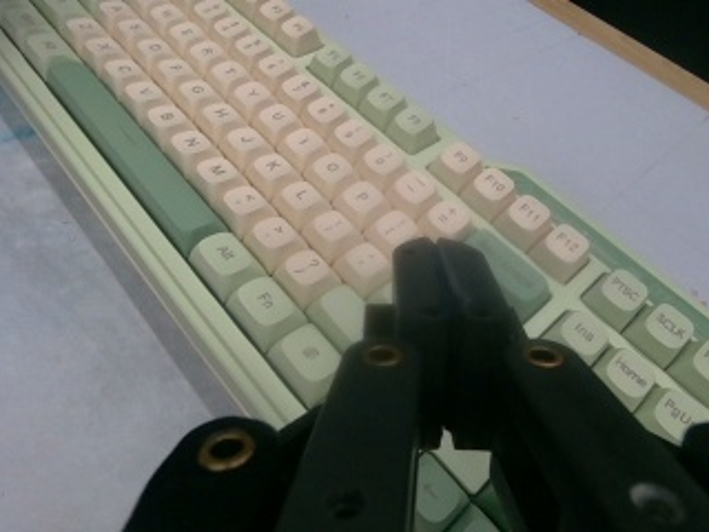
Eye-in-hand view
Q1. distance between pixel (196, 32) and pixel (612, 191) in millimeters?
A1. 236 mm

Q2. Estimate depth: the keyboard at (258, 167). [millimeters]
A2. 193 mm

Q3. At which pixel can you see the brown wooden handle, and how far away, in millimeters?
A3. brown wooden handle not visible

